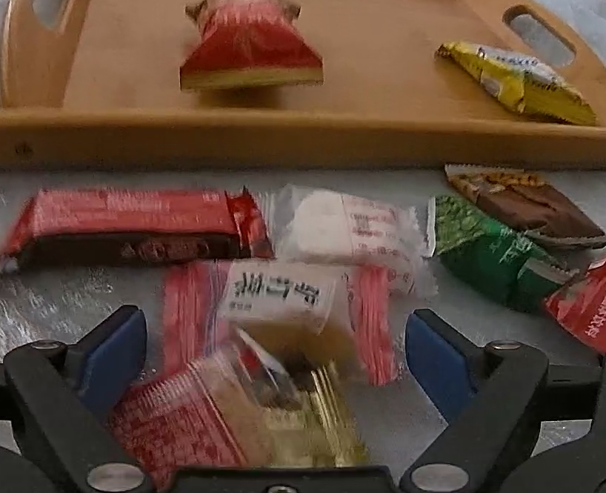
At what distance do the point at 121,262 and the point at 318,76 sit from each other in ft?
0.399

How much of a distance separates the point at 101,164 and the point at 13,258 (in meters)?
0.059

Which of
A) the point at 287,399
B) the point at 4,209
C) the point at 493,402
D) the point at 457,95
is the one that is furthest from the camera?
the point at 457,95

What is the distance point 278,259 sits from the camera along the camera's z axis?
7.01 inches

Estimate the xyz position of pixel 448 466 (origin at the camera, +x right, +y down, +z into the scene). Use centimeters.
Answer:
(1.9, 2.9, 6.6)

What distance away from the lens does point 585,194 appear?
0.857 feet

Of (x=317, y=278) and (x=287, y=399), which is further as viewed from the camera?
(x=317, y=278)

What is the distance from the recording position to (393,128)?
225 mm

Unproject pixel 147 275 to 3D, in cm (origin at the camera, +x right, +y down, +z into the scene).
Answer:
(-5.0, 1.0, 17.3)

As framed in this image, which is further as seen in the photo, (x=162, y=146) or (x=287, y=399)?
(x=162, y=146)

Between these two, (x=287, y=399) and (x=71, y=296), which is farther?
(x=71, y=296)

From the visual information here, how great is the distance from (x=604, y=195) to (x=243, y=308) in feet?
0.701

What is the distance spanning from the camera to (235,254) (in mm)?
179

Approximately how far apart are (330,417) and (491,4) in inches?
14.83

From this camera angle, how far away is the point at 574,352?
0.184 m

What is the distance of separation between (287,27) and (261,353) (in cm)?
15.7

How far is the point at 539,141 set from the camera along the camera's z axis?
25.2 centimetres

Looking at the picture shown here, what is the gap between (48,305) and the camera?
158 mm

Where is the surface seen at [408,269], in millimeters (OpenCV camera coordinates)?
(35, 8, 184)

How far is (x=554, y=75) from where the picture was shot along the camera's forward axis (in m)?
0.299

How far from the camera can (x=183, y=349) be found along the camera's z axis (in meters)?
0.146

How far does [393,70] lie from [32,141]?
20.1cm

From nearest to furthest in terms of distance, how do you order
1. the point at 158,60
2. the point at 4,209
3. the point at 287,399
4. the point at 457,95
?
the point at 287,399, the point at 4,209, the point at 158,60, the point at 457,95
